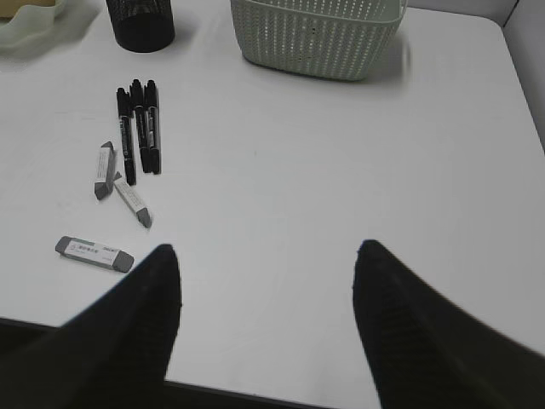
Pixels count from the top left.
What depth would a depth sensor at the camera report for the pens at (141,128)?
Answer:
44.1 cm
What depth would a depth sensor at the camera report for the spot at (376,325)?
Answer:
10.2 cm
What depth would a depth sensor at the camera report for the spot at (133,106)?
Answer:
46.4 cm
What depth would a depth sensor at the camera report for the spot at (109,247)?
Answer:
35.2 cm
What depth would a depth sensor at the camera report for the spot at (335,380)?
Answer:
31.4 cm
